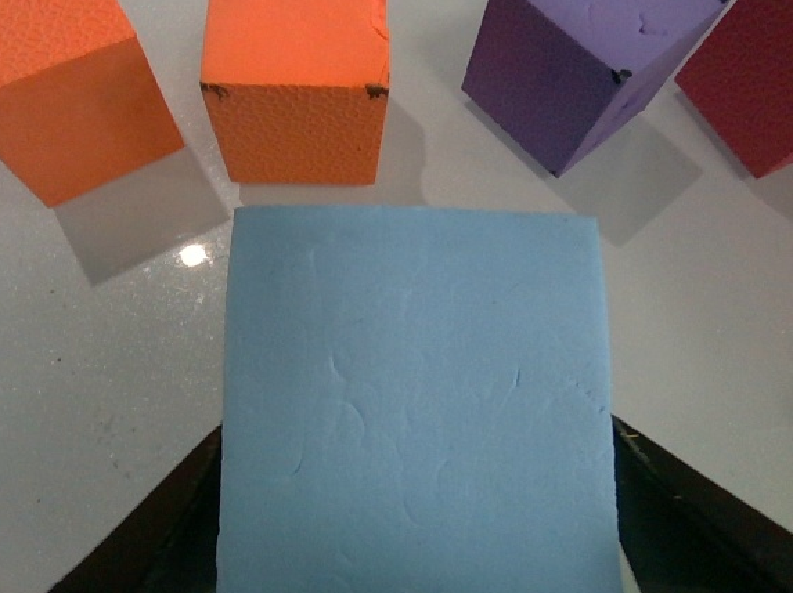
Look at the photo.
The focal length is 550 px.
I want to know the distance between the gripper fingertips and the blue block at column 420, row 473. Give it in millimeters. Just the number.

29

